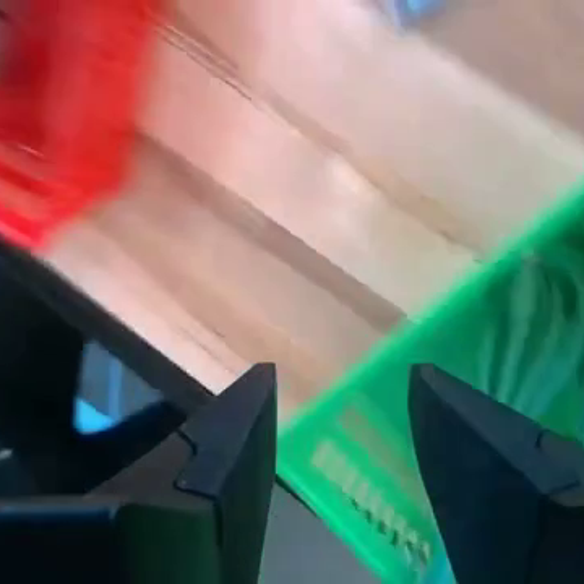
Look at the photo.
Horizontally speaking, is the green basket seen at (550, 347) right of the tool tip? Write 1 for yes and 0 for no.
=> 1
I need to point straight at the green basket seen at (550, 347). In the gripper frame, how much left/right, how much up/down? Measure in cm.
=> It's 8.1 centimeters right and 3.0 centimeters down.
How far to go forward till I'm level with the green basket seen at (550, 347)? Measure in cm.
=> Roughly 7.7 centimeters ahead of the tips.
